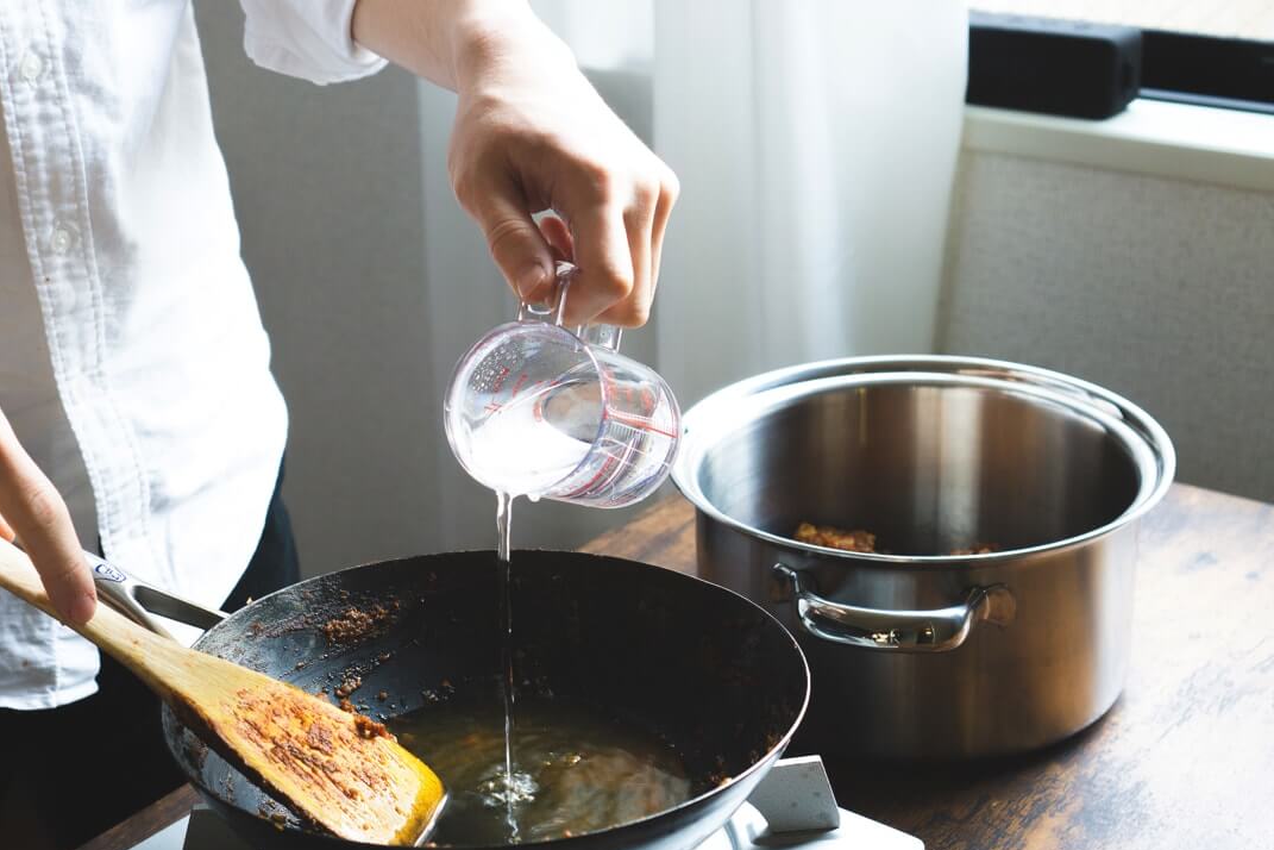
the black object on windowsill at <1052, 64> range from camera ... 157.2 cm
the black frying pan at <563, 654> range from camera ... 105.1 cm
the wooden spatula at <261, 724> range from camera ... 92.2 cm
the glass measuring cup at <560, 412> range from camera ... 101.1 cm
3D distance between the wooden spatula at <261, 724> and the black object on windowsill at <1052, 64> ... 88.4 cm
